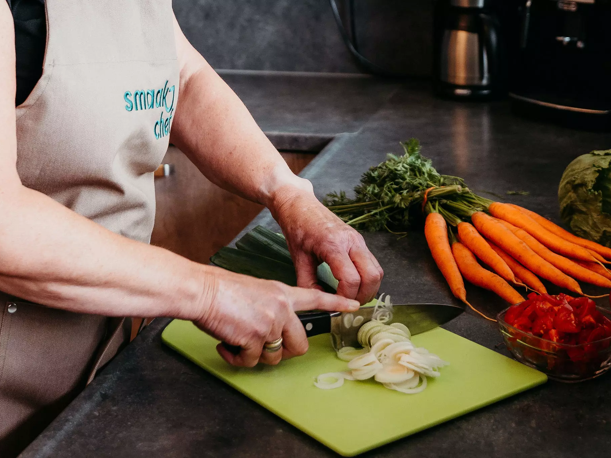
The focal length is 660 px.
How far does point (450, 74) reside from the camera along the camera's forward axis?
7.68 feet

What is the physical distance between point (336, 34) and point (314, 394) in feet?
7.09

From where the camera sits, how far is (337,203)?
144cm

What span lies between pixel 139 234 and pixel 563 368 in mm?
686

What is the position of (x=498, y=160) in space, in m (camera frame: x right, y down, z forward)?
(0.52, -0.18, 1.77)

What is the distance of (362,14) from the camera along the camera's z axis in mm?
2683

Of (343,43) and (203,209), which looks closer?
(203,209)

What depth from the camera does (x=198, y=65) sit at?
4.23 ft

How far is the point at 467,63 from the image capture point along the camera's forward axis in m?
2.26

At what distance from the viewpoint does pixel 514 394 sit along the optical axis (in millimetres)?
857

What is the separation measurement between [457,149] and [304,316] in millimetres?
1084

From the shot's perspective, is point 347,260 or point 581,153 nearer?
point 347,260

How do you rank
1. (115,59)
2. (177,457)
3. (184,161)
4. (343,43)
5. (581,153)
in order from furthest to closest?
(343,43) > (184,161) > (581,153) > (115,59) > (177,457)

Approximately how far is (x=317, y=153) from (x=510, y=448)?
1.45 metres

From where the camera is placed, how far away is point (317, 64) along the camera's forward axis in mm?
2847

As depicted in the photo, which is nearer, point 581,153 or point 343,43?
point 581,153

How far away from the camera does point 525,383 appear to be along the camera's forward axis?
866mm

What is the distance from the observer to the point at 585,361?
85 centimetres

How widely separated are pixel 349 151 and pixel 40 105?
3.79ft

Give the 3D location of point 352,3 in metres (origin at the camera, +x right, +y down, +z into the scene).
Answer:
(0.19, -0.92, 2.66)

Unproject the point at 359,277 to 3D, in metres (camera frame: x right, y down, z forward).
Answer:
(0.08, 0.08, 1.03)

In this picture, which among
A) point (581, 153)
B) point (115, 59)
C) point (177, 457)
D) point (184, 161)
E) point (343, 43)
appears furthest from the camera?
point (343, 43)

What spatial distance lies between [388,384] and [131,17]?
66 centimetres
